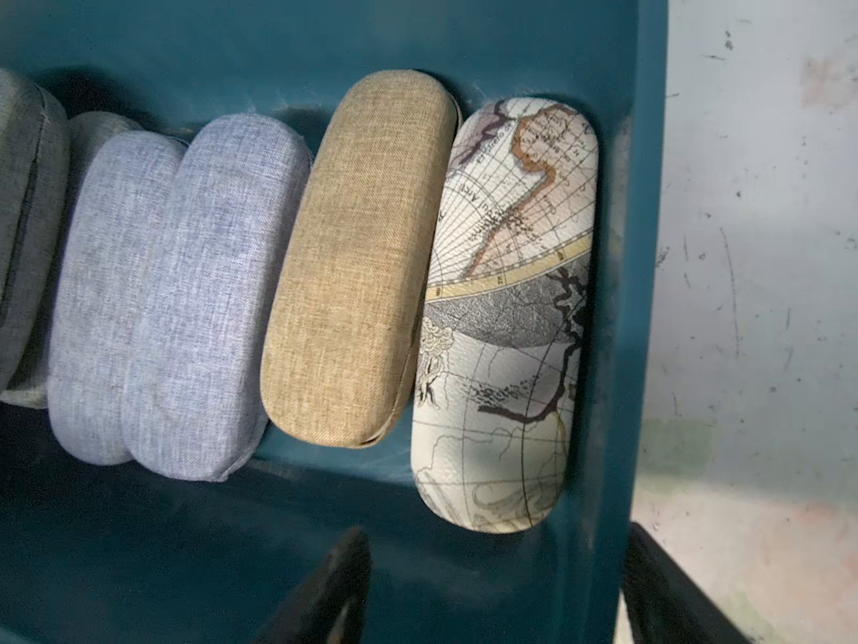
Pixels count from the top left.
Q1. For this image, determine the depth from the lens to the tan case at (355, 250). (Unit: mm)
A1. 144 mm.

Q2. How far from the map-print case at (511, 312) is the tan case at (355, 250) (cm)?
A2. 7 cm.

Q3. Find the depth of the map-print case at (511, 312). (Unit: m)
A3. 0.13 m.

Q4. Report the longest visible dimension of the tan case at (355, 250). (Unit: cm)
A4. 15 cm.

